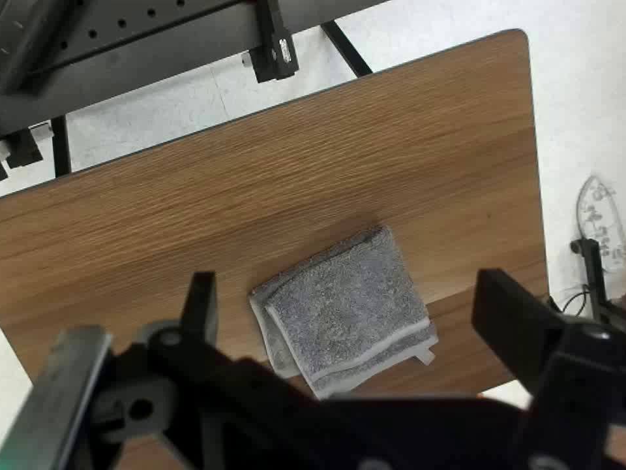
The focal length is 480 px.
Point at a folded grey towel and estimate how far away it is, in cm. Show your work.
Pixel: (351, 313)
Opposite edges: (268, 356), (415, 288)
Size in pixels = √((415 − 268)² + (356 − 288)²) = 162 px
Real size ≈ 19.5 cm
Distance = focal length × real size / size in pixels = 480 × 19.5 / 162 = 57.8 cm
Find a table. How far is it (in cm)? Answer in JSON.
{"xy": [267, 190], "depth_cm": 51.9}
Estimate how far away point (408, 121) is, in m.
0.520
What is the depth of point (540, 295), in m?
0.633
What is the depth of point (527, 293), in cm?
13.8
